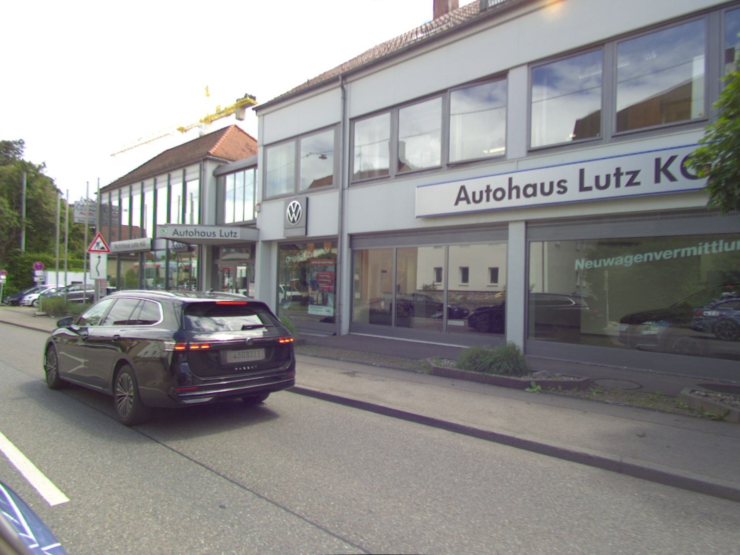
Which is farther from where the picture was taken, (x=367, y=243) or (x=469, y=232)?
(x=367, y=243)

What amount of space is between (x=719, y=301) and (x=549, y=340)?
9570 mm

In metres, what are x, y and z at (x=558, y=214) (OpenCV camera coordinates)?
(3.86, -1.25, 9.35)

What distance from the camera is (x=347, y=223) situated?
523 inches

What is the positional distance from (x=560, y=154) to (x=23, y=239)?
50646 mm

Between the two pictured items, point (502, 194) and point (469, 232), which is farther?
point (469, 232)

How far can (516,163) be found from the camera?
9.62 metres

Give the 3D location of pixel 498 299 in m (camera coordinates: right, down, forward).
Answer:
(7.79, 1.29, 27.66)

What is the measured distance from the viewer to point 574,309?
56.4ft

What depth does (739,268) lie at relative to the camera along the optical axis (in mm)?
11953

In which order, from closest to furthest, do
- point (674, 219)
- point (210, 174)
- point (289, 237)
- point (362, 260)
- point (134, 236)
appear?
point (674, 219) → point (362, 260) → point (289, 237) → point (210, 174) → point (134, 236)

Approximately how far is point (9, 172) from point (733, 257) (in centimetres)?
5473

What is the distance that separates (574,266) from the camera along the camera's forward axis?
56.4 feet

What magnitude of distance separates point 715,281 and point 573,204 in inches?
243

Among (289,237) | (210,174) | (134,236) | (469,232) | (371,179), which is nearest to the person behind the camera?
(469,232)

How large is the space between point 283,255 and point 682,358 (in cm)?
1217

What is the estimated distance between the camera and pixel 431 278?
54.1 feet

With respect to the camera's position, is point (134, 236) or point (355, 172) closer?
point (355, 172)

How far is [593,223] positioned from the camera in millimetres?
8878

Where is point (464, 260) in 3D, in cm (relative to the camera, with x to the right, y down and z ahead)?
(375, -67, 1819)

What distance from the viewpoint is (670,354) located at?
26.3ft

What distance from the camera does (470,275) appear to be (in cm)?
1846

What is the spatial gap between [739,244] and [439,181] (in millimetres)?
8305
